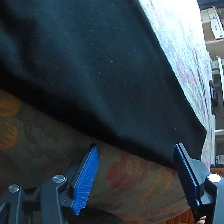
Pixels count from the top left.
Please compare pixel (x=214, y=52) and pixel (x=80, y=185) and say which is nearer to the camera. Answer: Pixel (x=80, y=185)
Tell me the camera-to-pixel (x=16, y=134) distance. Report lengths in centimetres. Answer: 8.7 centimeters
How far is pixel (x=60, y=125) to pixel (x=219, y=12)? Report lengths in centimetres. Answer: 330.6 centimeters
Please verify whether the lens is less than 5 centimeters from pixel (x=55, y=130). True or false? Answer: False
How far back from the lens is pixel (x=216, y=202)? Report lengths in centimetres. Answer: 5.5 centimeters
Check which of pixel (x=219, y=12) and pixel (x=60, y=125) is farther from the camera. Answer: Pixel (x=219, y=12)
